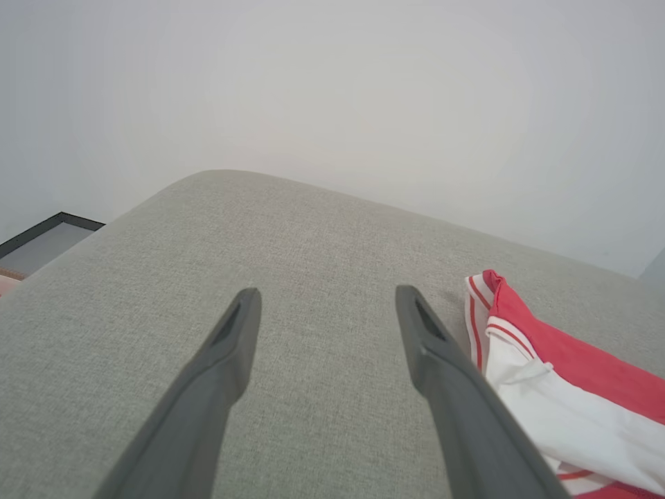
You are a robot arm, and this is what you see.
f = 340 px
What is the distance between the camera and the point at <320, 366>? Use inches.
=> 9.5 inches
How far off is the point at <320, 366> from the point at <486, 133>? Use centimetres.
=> 58.0 centimetres
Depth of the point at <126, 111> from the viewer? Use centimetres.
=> 74.1 centimetres
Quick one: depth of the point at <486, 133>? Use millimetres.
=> 637 millimetres
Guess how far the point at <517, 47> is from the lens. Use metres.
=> 0.560 metres
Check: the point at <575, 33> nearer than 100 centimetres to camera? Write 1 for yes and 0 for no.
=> 1
